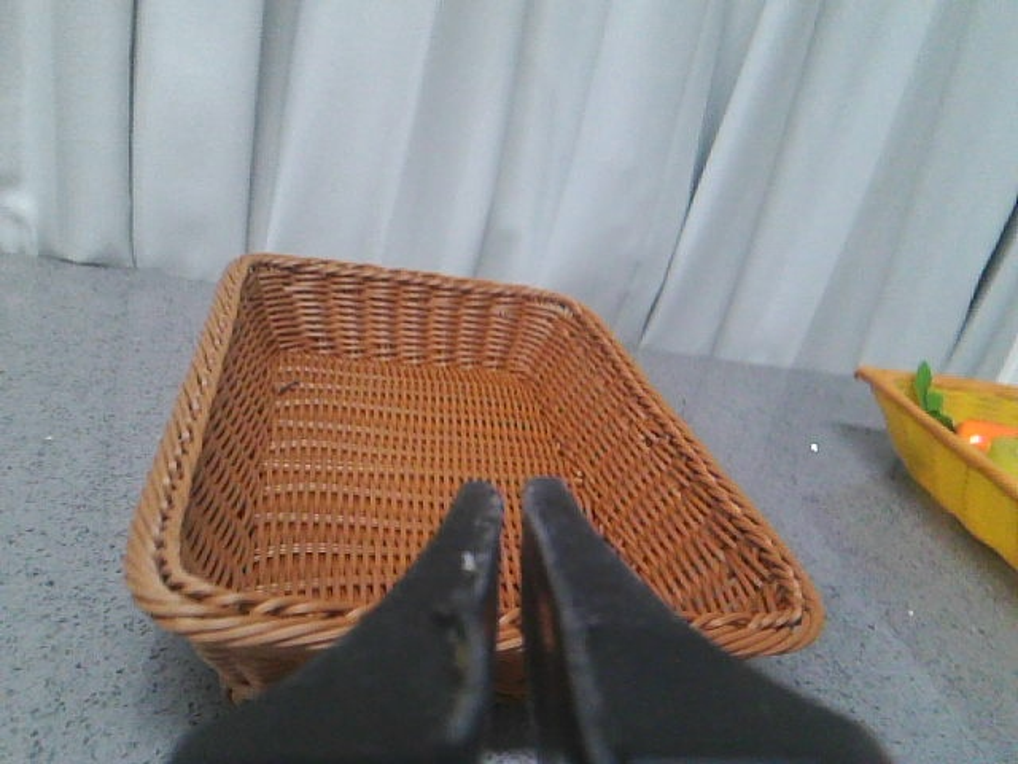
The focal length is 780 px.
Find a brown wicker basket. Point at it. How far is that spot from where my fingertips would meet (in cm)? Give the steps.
Where the fingertips would meet: at (507, 573), depth ≈ 11.6 cm
Brown wicker basket: at (352, 390), depth ≈ 47.3 cm
Forward = object depth - fingertip depth = 47.3 - 11.6 = 35.7 cm
Right of the fingertips ≈ -9.5 cm
Down from the fingertips ≈ -0.9 cm
Straight-line distance = √(forward² + right² + down²) = √(35.7² + (-9.5)² + (-0.9)²) = 37.0 cm
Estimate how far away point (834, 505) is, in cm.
51.9
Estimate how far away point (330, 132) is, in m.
0.573
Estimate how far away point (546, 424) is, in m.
0.496
